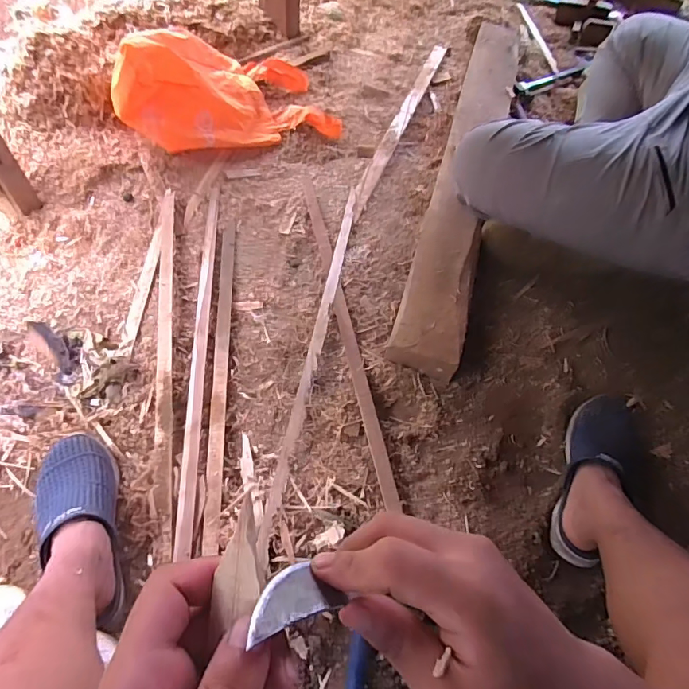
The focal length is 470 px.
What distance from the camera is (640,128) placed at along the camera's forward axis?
734 mm

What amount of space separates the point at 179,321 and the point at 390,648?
0.740 m

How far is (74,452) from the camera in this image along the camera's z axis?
660 millimetres

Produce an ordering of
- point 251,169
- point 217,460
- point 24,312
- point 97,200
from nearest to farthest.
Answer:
1. point 217,460
2. point 24,312
3. point 97,200
4. point 251,169

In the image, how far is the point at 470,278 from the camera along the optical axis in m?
0.861

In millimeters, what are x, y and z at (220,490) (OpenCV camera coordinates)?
(-182, 215, 688)

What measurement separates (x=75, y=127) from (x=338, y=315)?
2.375 feet

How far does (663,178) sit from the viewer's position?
0.690 m

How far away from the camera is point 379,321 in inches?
34.19

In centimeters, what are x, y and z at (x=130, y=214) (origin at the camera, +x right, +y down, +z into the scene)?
(-44.2, -26.9, 96.7)

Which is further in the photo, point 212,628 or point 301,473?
point 301,473

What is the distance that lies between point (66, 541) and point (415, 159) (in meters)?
1.026

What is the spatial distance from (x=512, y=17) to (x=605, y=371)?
3.887ft

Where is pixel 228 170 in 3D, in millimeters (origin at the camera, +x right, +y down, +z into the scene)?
(-266, -400, 1076)

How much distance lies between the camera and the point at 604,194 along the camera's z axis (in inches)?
28.58

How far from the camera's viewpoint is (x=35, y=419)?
0.739 meters

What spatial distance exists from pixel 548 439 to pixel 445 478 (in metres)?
0.196

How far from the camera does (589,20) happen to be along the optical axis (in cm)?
137.0

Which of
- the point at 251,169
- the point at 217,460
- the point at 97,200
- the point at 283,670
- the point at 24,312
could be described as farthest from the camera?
the point at 251,169

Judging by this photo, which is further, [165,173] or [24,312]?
[165,173]

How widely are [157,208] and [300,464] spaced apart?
629 mm

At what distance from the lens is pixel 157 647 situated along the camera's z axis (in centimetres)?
17.3
